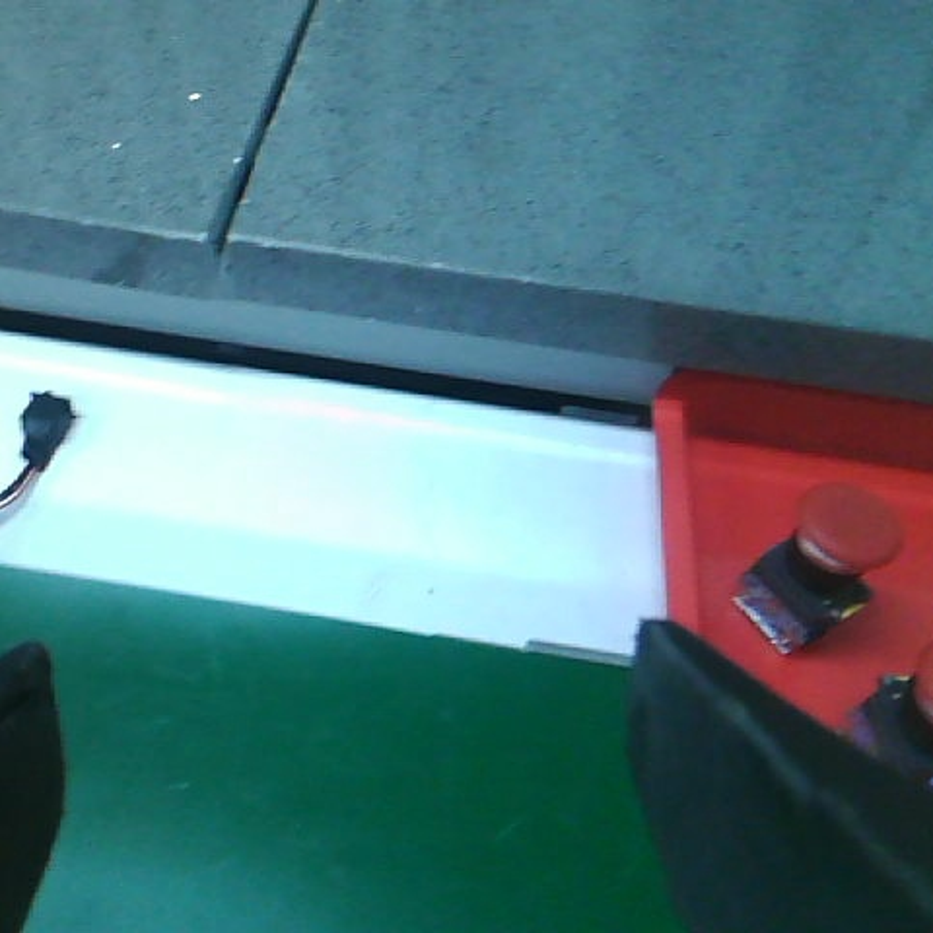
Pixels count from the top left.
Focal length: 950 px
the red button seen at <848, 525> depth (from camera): 37 centimeters.
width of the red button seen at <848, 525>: 4 centimeters.
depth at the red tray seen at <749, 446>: 48 centimeters.
